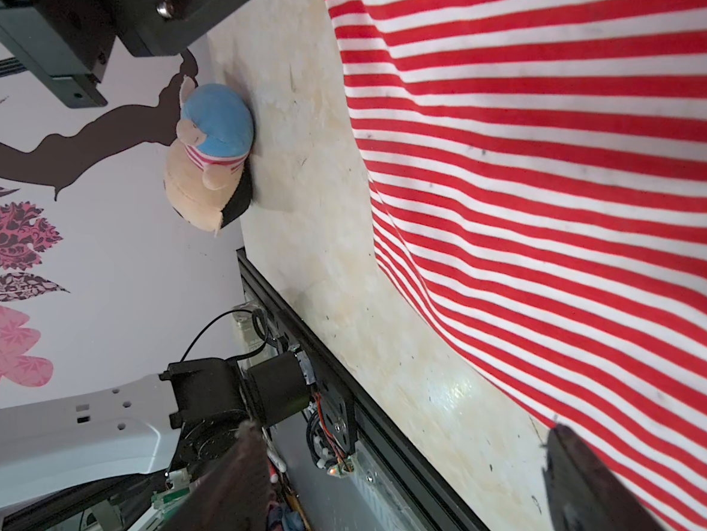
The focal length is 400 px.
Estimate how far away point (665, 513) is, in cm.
14.1
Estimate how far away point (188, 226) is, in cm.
66.5
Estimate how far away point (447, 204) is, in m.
0.201
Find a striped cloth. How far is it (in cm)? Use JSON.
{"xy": [663, 74], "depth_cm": 11.4}
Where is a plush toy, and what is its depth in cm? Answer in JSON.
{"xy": [207, 154], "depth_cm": 43.7}
